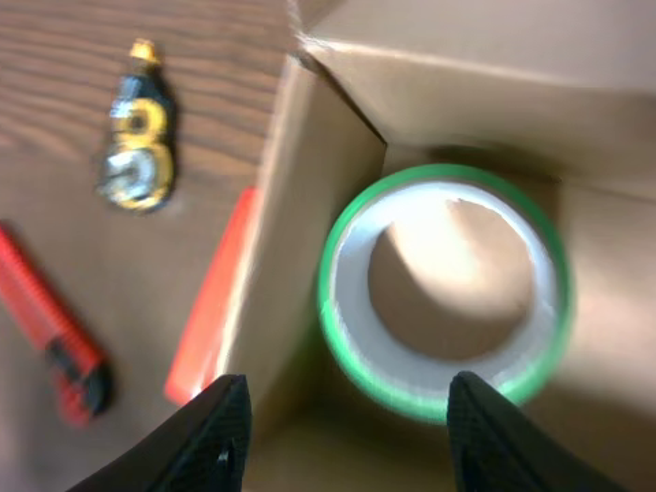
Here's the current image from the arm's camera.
camera to the point at (571, 135) distance pls
Write numbers in words.
Thirteen centimetres.

Who is nearer to the camera, the point at (186, 246) or the point at (570, 152)?
The point at (570, 152).

The point at (297, 90) vs the point at (66, 463), which is nearer the lens?
The point at (297, 90).

Depth estimate for the point at (53, 358), please. Write numbers in words.
Twenty-seven centimetres.

How far is the point at (571, 135) away from the point at (186, 246)? Write numbers in words.
Twenty centimetres.

Quick one: depth of the point at (574, 129)? Write numbers in words.
Thirteen centimetres.

